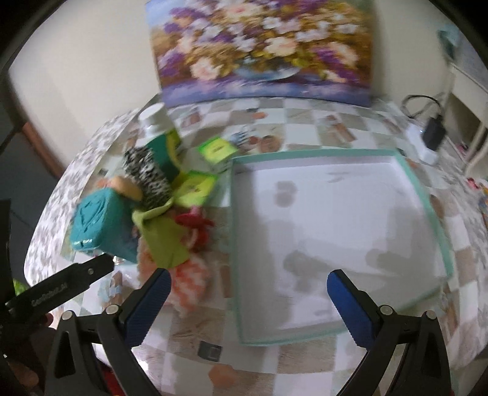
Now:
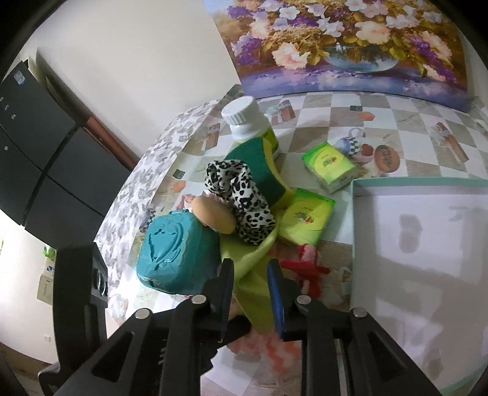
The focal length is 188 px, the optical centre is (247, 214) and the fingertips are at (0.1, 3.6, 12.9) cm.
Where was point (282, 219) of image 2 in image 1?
[177, 191]
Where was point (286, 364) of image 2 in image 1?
[190, 299]
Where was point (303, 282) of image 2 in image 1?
[192, 232]
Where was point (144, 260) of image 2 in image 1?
[76, 229]
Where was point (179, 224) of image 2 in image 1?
[102, 195]
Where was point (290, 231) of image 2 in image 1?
[183, 198]
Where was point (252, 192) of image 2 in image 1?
[154, 166]
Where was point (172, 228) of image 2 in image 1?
[97, 199]
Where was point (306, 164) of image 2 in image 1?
[201, 153]
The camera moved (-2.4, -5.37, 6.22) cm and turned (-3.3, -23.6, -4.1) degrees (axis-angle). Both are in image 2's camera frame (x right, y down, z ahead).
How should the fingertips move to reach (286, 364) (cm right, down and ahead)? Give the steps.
Match in image 1: (190, 299)
Lens distortion: too large to triangulate
Depth by eye ≈ 12.5 cm
Right of the camera ≈ 3.5 cm
Down from the camera ≈ 13.3 cm
From the fingertips = (right, down, depth) − fingertips = (3.5, 13.3, 12.5) − (0.1, 3.6, 12.9) = (3.4, 9.7, -0.4) cm
If I closed now, would that point be between the fingertips? no
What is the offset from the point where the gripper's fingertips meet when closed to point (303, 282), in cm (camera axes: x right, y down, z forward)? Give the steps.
Match in image 1: (192, 232)
Lens distortion: too large to triangulate
Depth by eye ≈ 15.0 cm
Right of the camera ≈ 4.8 cm
Down from the camera ≈ 5.9 cm
From the fingertips = (right, down, depth) − fingertips = (4.8, 5.9, 15.0) − (0.1, 3.6, 12.9) = (4.7, 2.3, 2.1) cm
If I closed now, would that point be between the fingertips? no
